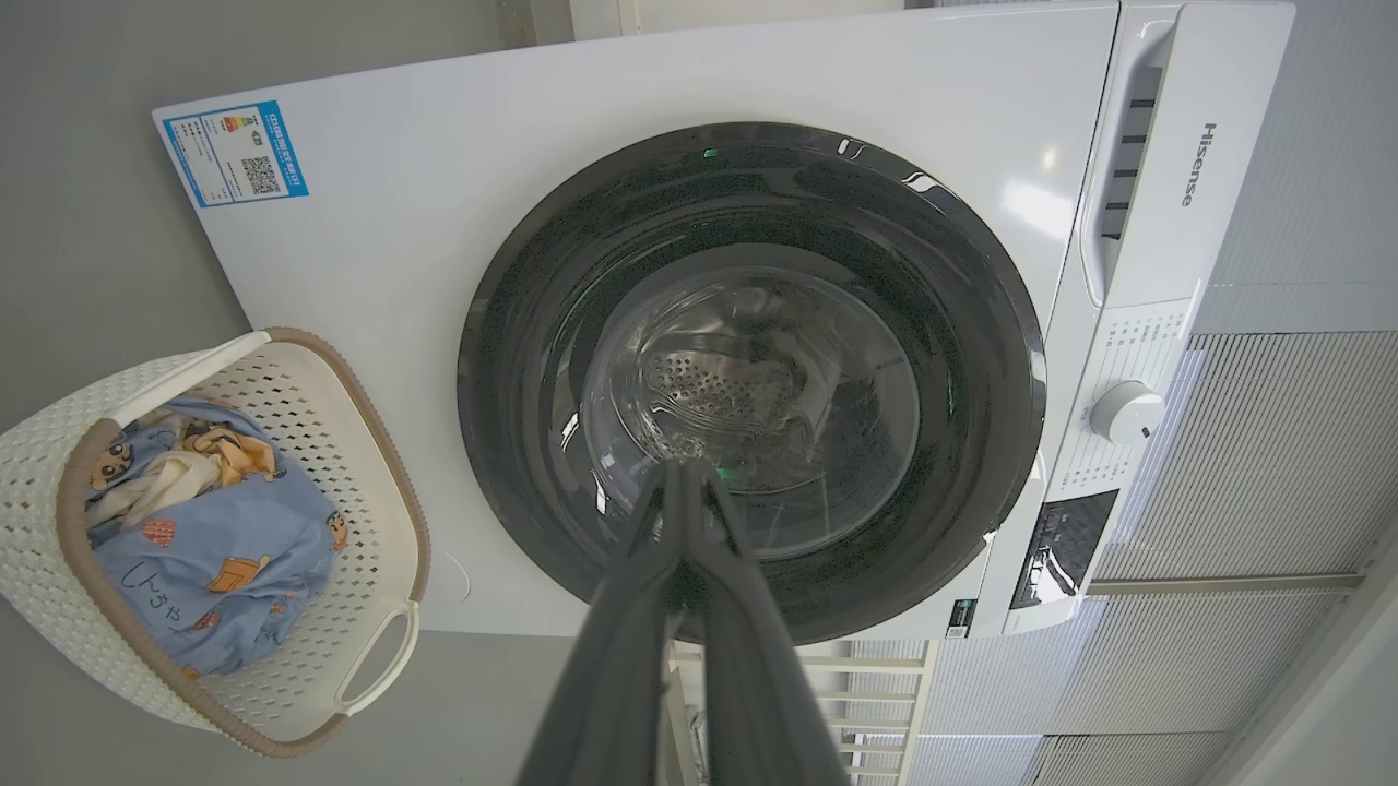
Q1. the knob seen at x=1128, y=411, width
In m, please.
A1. Maybe 0.05m.

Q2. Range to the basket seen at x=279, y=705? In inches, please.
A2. Looks like 16in.

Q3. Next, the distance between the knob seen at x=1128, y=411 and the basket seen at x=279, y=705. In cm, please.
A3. It comes to 71cm.

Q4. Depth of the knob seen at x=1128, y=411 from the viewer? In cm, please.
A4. The knob seen at x=1128, y=411 sits about 43cm away.

